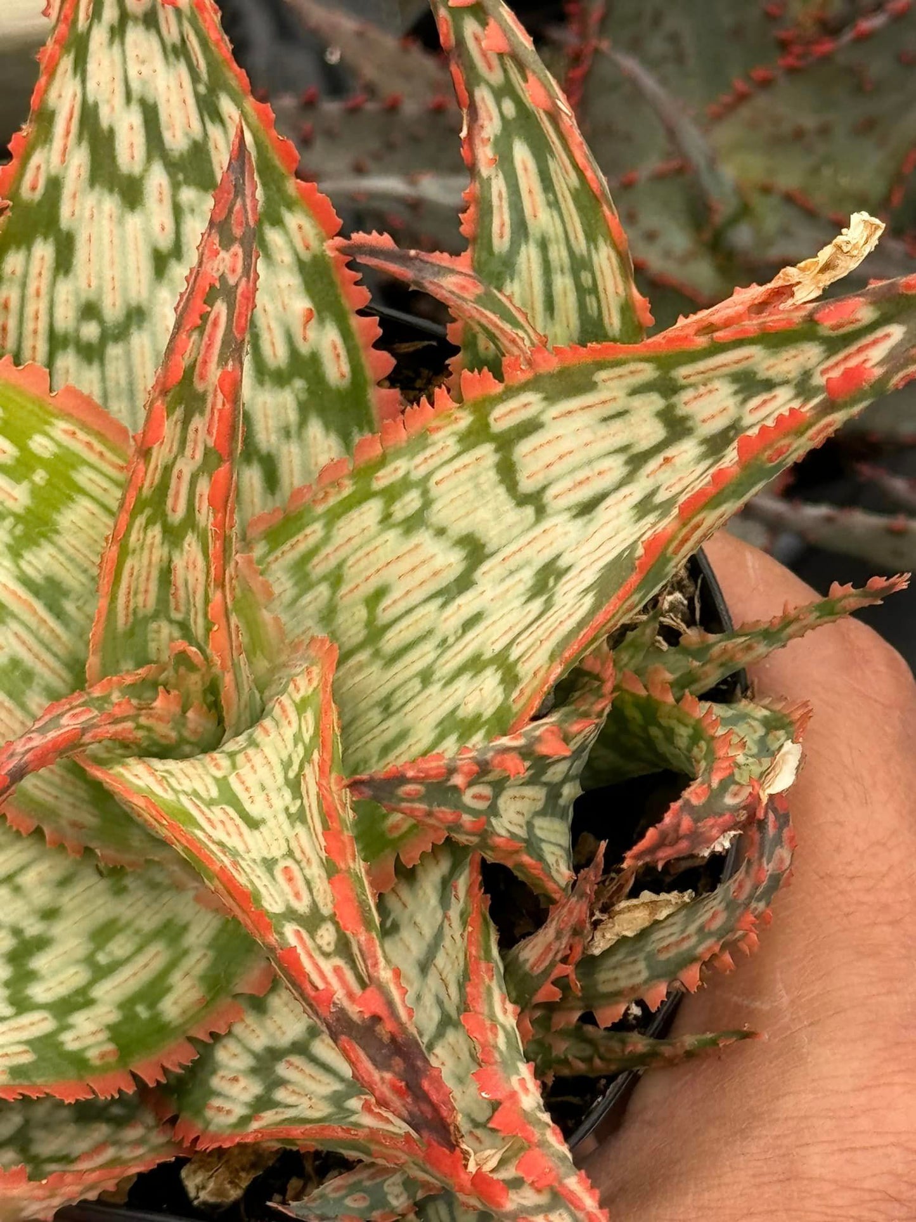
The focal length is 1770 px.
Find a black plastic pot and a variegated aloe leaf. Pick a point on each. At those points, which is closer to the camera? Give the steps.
Black plastic pot: at (665, 1011), depth ≈ 25.8 cm
Variegated aloe leaf: at (189, 473), depth ≈ 19.5 cm
Comparison: 19.5 < 25.8
Answer: variegated aloe leaf
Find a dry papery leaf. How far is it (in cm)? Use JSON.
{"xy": [635, 917], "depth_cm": 25.6}
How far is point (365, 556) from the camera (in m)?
0.218
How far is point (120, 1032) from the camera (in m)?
0.217
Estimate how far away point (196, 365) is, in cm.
19.0
